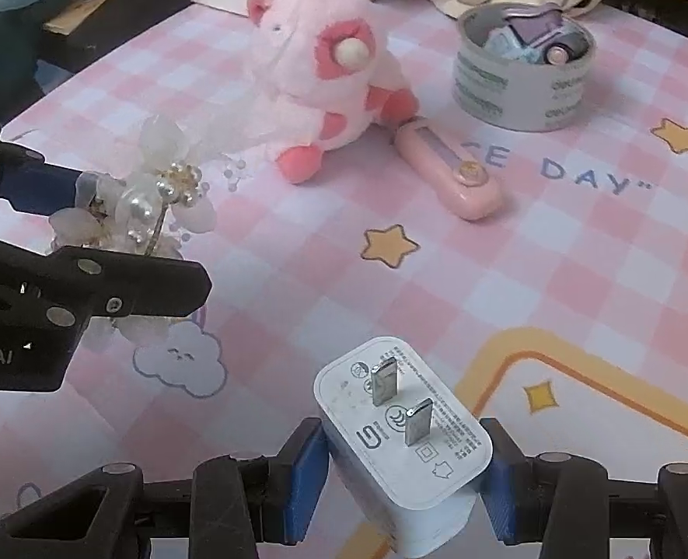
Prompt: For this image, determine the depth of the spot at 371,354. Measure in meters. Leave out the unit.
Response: 0.130

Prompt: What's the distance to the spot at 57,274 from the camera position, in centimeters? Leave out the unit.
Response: 13.1

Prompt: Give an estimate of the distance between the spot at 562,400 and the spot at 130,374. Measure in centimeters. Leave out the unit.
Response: 17.7

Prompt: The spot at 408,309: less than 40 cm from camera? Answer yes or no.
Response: yes

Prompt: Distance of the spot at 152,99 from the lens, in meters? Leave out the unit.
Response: 0.361

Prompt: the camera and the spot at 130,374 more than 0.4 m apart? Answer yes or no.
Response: no

